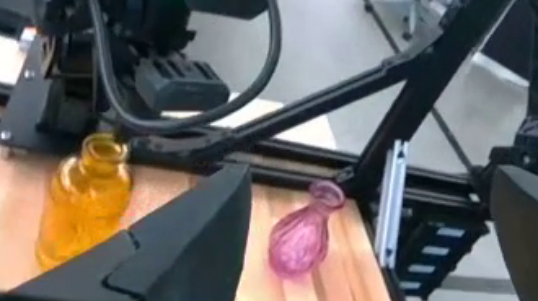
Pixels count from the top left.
Give me the in-plane correction for aiming the gripper at the ribbed red tumbler-shaped vase at (300,230).
(A) 1.7 inches right; 10.0 inches down
(B) 1.7 inches left; 10.0 inches up
(C) 1.7 inches left; 10.0 inches down
(D) 1.7 inches right; 10.0 inches up
(C) 1.7 inches left; 10.0 inches down
How much further along its pointing direction must the tool tip go to reach the level of the ribbed red tumbler-shaped vase at (300,230)?
(A) 26.0 inches
(B) 14.3 inches
(B) 14.3 inches
